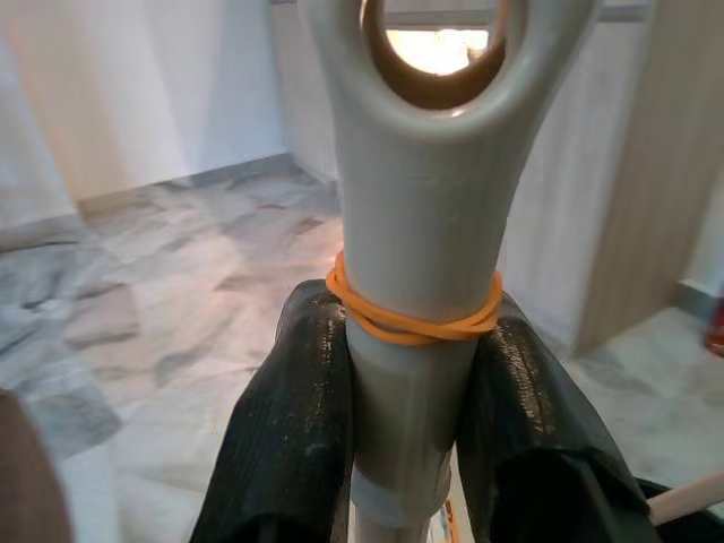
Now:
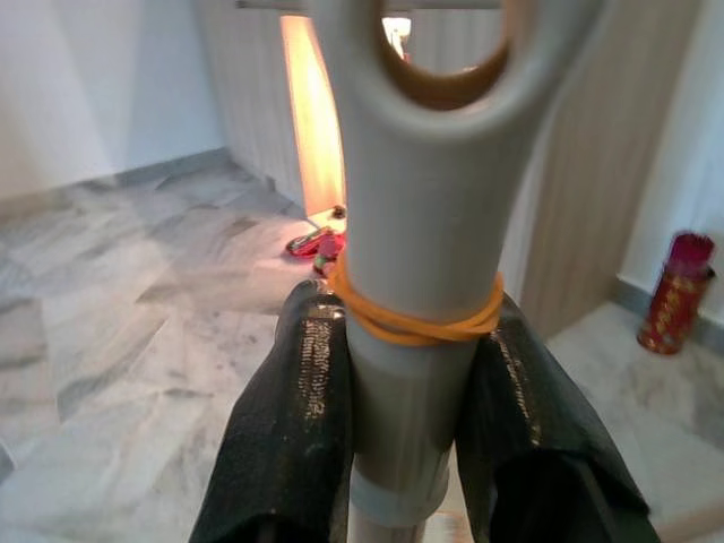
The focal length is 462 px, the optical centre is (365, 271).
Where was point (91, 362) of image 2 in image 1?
[179, 340]
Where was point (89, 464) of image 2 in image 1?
[184, 426]
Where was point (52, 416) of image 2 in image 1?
[150, 384]
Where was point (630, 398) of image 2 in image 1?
[694, 398]
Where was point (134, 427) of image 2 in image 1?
[221, 397]
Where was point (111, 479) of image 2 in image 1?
[204, 440]
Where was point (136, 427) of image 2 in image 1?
[223, 397]
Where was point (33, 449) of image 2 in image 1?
[136, 410]
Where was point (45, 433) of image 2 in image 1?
[145, 398]
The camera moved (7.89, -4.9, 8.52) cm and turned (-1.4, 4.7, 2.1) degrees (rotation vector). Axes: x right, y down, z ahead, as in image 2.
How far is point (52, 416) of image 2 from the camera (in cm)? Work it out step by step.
Match in image 1: (150, 384)
Lens distortion: small
Corrected for the turn = (150, 384) rotated by (1.4, -4.7, -2.1) degrees = (108, 385)
Shift in x = 108 - 52 = 56 px
Pixels from centre = 108 - 365 = -257 px
Depth = (focal length · move right - pixels from centre · move ahead) / shift = (462 · 7.89 - (-257) · 8.52) / 56 = (3645.18 - (-2189.64)) / 56 = 5834.82 / 56 = 104.2 cm
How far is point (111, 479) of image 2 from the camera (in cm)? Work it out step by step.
Match in image 1: (204, 440)
Lens distortion: small
Corrected for the turn = (204, 440) rotated by (1.4, -4.7, -2.1) degrees = (168, 439)
Shift in x = 168 - 111 = 57 px
Pixels from centre = 168 - 365 = -197 px
Depth = (focal length · move right - pixels from centre · move ahead) / shift = (462 · 7.89 - (-197) · 8.52) / 57 = (3645.18 - (-1678.44)) / 57 = 5323.62 / 57 = 93.4 cm
